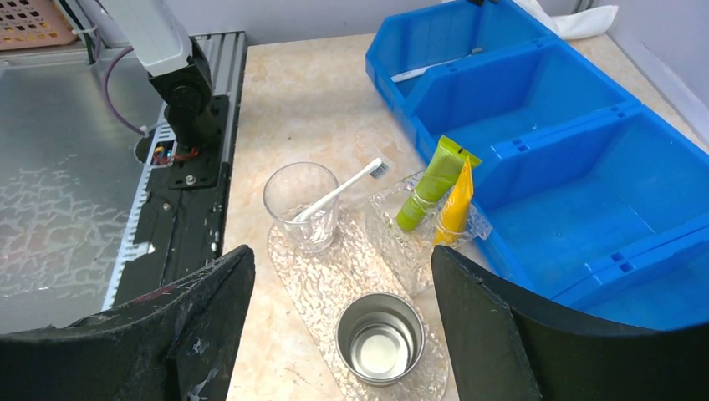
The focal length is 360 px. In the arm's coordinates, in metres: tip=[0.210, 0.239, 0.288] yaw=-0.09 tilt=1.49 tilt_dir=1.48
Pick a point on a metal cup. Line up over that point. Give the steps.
Metal cup: at (380, 337)
Spot straight below the gripper: (353, 377)
Offset right in the picture ≈ 0.026 m
Offset up in the picture ≈ 0.029 m
Picture right, in the arm's axes = (cos(yaw), sin(yaw)) = (cos(-0.09), sin(-0.09)) = (0.996, -0.090)
Picture up, in the arm's axes = (-sin(yaw), cos(yaw)) = (0.090, 0.996)
Move = offset right × picture right + offset up × picture up = 0.026 × (0.996, -0.090) + 0.029 × (0.090, 0.996) = (0.029, 0.027) m
Goal = tip + move = (0.210, 0.239) + (0.029, 0.027) = (0.239, 0.266) m
Distance to move = √(0.029² + 0.027²) = 0.040 m
Lined up to begin with (within 0.02 m)? 0.040 ≥ 0.02, so no
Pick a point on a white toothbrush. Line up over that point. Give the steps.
White toothbrush: at (377, 167)
Spot straight below the gripper: (353, 377)
Offset right in the picture ≈ 0.034 m
Offset up in the picture ≈ 0.260 m
Picture right, in the arm's axes = (cos(yaw), sin(yaw)) = (cos(-0.09), sin(-0.09)) = (0.996, -0.090)
Picture up, in the arm's axes = (-sin(yaw), cos(yaw)) = (0.090, 0.996)
Move = offset right × picture right + offset up × picture up = 0.034 × (0.996, -0.090) + 0.260 × (0.090, 0.996) = (0.057, 0.256) m
Goal = tip + move = (0.210, 0.239) + (0.057, 0.256) = (0.267, 0.495) m
Distance to move = √(0.057² + 0.256²) = 0.262 m
Lined up to begin with (within 0.02 m)? 0.262 ≥ 0.02, so no
